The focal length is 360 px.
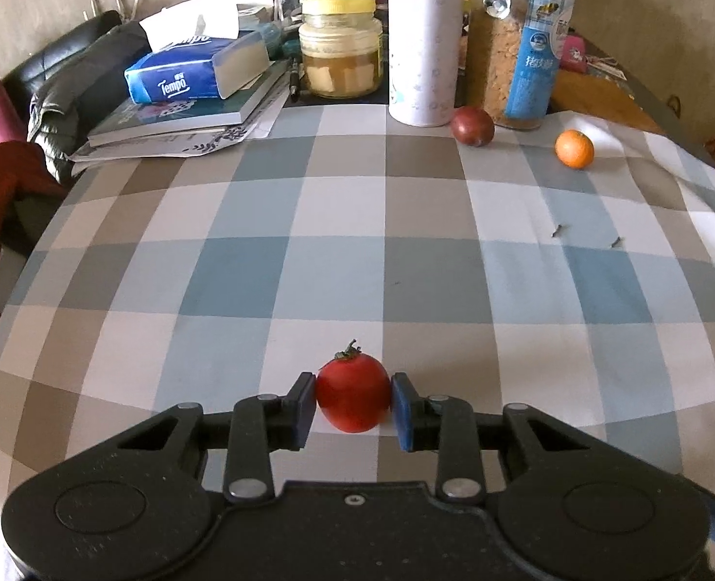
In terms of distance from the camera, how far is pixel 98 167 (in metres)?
0.34

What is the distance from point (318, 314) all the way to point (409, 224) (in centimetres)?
9.2

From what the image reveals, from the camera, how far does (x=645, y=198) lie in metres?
0.27

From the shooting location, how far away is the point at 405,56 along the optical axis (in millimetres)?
269

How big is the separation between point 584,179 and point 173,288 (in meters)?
0.35

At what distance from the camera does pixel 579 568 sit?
1.35 inches

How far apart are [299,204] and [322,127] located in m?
0.11

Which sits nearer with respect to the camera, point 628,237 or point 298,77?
point 628,237

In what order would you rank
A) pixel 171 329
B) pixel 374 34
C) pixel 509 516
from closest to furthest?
pixel 509 516 < pixel 171 329 < pixel 374 34

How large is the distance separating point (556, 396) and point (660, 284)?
0.479ft

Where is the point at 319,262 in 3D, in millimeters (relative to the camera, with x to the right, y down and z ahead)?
(-25, -18, 232)

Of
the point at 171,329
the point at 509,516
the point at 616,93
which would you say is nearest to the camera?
the point at 509,516

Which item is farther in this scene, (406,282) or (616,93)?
(616,93)

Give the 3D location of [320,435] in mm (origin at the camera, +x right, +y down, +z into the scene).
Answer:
(-18, 72, 171)

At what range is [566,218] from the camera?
248 millimetres

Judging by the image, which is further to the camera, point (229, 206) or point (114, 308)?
point (229, 206)

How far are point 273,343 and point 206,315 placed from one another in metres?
0.05

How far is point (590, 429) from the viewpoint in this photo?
16.0 cm

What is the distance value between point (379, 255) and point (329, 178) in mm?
90

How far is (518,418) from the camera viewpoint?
0.09 meters

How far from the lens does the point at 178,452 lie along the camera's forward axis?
2.68 inches

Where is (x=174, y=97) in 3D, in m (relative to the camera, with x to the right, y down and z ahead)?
(-0.220, -0.234, 0.352)

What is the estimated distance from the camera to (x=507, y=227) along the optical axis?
244 mm
